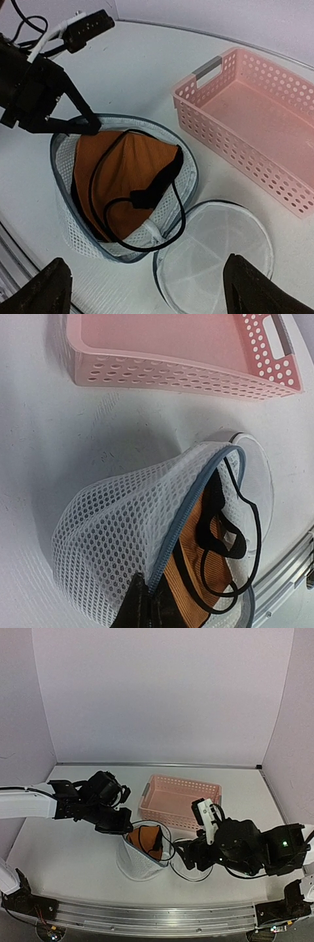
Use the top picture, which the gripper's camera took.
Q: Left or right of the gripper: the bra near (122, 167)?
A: left
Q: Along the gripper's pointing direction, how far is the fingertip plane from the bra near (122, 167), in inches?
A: ~6.4 inches
